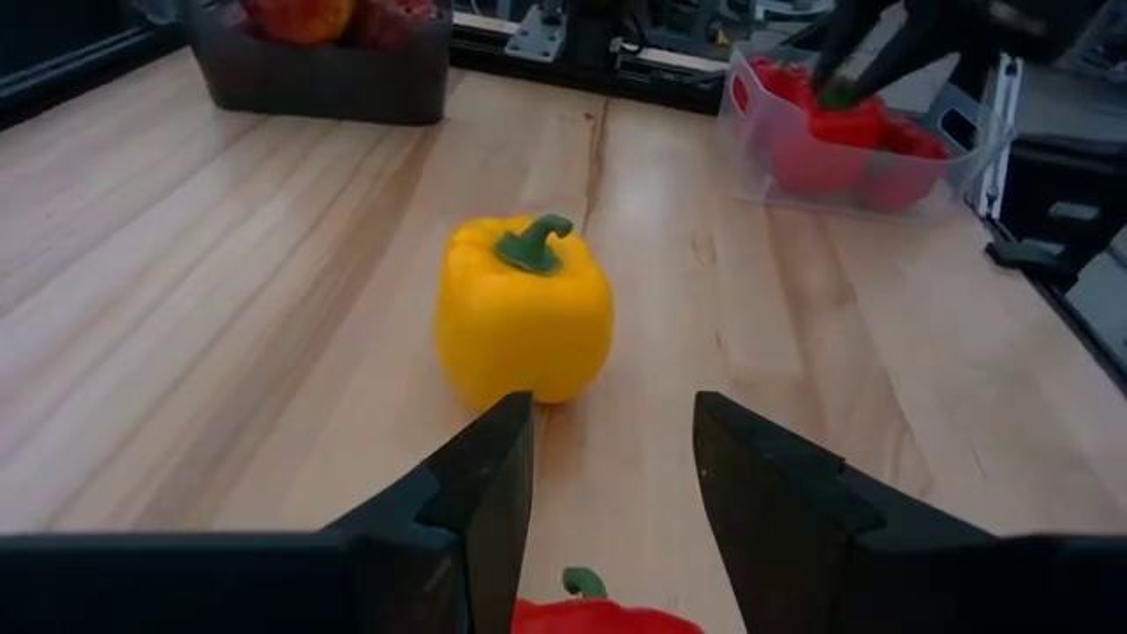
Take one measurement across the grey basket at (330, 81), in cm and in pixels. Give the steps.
Physical span ≈ 17.9 cm
Edges: (198, 62), (448, 62)
Span in pixels = 448 − 198 = 250 px
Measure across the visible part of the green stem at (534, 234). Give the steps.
Physical span ≈ 2.1 cm
Edges: (522, 268), (541, 216)
Span in pixels = √((541 − 522)² + (268 − 216)²) = 55 px
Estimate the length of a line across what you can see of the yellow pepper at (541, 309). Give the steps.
Physical span ≈ 6.8 cm
Edges: (438, 315), (612, 306)
Span in pixels = √((612 − 438)² + (315 − 306)²) = 174 px
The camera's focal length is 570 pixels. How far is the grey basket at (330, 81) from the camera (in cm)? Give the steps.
Distance = focal length × physical span ÷ span in pixels = 570 × 17.9 ÷ 250 = 40.8 cm
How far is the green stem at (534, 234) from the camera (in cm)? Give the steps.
Distance = focal length × physical span ÷ span in pixels = 570 × 2.1 ÷ 55 = 21.8 cm
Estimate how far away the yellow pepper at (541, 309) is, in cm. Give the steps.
Distance = focal length × physical span ÷ span in pixels = 570 × 6.8 ÷ 174 = 22.3 cm
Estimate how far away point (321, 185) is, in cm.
37.9
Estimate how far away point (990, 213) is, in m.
0.489
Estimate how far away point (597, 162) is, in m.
0.457
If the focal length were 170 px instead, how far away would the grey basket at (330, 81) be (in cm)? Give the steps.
Distance = focal length × physical span ÷ span in pixels = 170 × 17.9 ÷ 250 = 12.2 cm
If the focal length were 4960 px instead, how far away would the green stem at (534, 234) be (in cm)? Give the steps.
Distance = focal length × physical span ÷ span in pixels = 4960 × 2.1 ÷ 55 = 189.4 cm
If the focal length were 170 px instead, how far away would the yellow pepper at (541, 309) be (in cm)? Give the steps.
Distance = focal length × physical span ÷ span in pixels = 170 × 6.8 ÷ 174 = 6.6 cm
